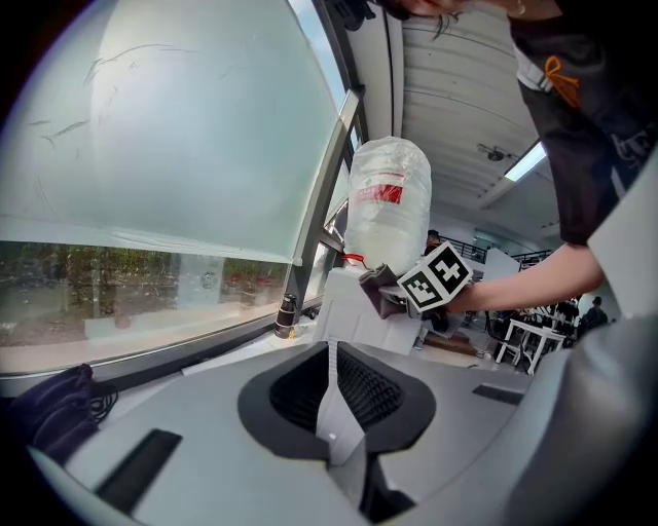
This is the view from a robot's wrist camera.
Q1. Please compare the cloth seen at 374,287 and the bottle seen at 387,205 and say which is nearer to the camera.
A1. The cloth

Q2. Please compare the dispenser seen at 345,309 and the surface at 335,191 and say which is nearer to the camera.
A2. The dispenser seen at 345,309

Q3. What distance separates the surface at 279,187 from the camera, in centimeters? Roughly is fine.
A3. 72cm

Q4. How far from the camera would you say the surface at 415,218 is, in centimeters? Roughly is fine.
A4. 42cm

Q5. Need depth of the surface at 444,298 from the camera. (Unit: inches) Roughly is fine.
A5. 7in

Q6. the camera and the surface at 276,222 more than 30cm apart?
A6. Yes

